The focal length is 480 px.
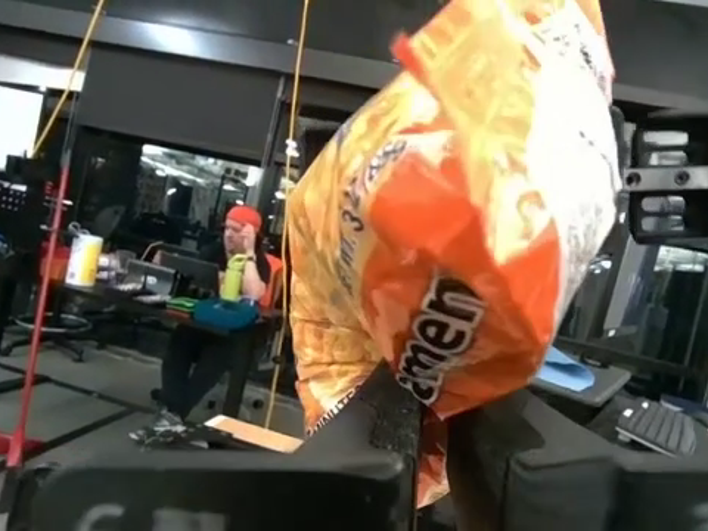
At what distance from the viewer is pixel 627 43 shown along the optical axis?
287.2cm

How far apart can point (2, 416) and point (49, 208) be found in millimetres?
1090

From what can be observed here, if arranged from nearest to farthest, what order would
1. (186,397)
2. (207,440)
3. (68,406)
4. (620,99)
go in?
1. (207,440)
2. (186,397)
3. (68,406)
4. (620,99)

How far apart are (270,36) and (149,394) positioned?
2.481 meters

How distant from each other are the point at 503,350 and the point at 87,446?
2.649 m

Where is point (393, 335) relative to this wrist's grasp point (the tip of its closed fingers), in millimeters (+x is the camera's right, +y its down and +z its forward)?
(-10, -9, -30)

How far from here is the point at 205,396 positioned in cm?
236.2

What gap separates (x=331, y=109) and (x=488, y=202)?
340.2cm

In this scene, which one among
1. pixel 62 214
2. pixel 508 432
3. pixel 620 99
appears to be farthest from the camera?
pixel 620 99

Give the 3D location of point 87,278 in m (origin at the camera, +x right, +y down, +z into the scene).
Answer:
(-1.150, 0.055, 2.123)

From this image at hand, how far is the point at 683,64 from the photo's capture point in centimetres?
282.3

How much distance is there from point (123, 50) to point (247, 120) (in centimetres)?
100.6

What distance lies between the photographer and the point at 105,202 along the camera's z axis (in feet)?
11.776

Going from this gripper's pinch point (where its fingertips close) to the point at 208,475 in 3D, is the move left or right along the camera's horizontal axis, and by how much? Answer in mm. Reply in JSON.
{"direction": "left", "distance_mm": 27}

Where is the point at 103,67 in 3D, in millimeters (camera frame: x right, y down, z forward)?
(-1761, -1402, 3463)

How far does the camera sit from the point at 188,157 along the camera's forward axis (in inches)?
141.39

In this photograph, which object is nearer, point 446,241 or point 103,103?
point 446,241

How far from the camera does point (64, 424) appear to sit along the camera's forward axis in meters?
2.421

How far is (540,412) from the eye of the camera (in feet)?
0.221

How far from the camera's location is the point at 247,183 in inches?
140.14

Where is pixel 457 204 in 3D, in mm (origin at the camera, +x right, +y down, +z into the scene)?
(15, -9, 70)

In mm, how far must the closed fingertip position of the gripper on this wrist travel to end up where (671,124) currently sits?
178

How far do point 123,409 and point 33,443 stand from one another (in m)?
0.602

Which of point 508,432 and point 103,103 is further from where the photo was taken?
point 103,103

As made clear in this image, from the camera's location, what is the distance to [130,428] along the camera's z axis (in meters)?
2.510

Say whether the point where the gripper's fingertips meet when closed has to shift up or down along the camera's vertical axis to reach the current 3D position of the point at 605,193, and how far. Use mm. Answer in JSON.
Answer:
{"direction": "up", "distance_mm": 32}
